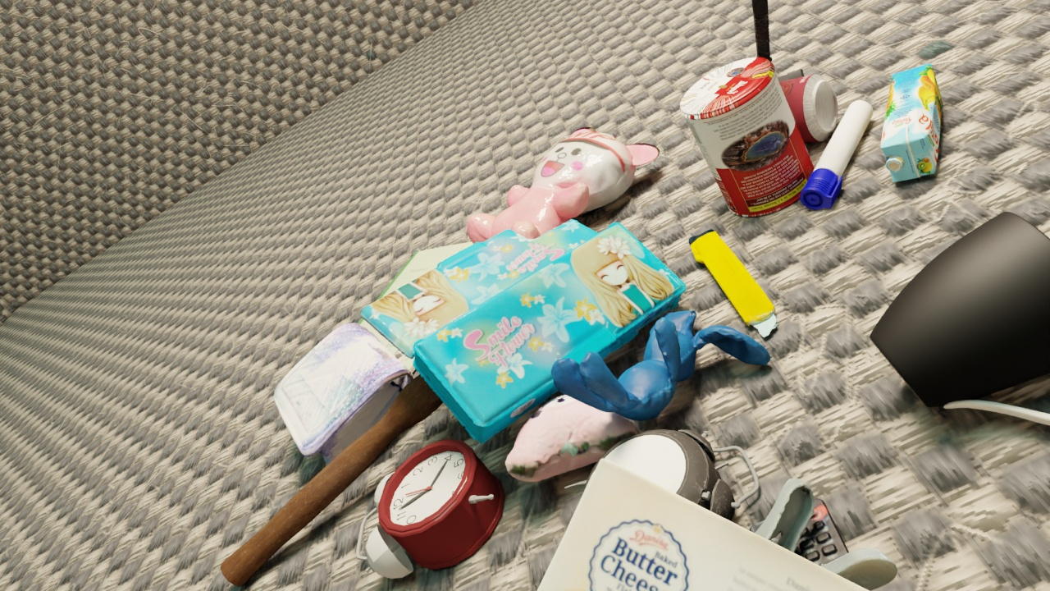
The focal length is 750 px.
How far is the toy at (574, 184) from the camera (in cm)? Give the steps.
Edges: (473, 242), (618, 139)
True size ≈ 20.3 cm
Size in pixels = √((618 - 473)² + (242 - 139)²) = 178 px
Distance = focal length · true size / size in pixels = 750 · 20.3 / 178 = 85.5 cm
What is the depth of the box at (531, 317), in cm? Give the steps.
Edges: (439, 399), (644, 245)
True size ≈ 21.9 cm
Size in pixels = √((644 - 439)² + (399 - 245)²) = 256 px
Distance = focal length · true size / size in pixels = 750 · 21.9 / 256 = 64.2 cm
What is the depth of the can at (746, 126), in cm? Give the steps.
Edges: (718, 67), (777, 211)
True size ≈ 14.3 cm
Size in pixels = √((777 - 718)² + (211 - 67)²) = 156 px
Distance = focal length · true size / size in pixels = 750 · 14.3 / 156 = 68.8 cm
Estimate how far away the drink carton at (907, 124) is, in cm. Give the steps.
Edges: (917, 66), (906, 181)
True size ≈ 9.8 cm
Size in pixels = √((917 - 906)² + (181 - 66)²) = 116 px
Distance = focal length · true size / size in pixels = 750 · 9.8 / 116 = 63.4 cm
